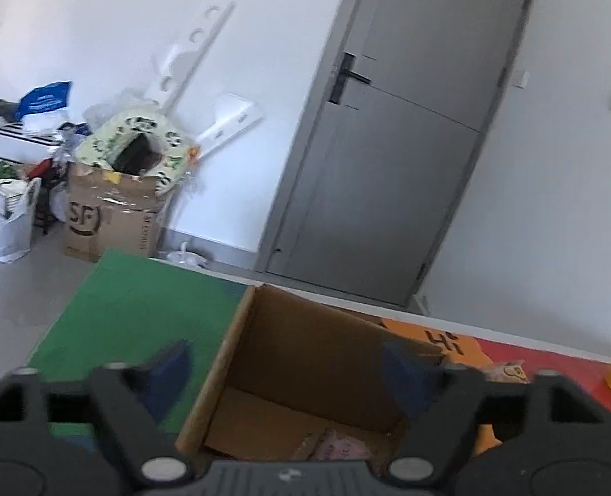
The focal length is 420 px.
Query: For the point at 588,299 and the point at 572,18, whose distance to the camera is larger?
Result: the point at 572,18
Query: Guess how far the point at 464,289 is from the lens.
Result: ~1.78 m
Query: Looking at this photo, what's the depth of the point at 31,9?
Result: ~1.40 m
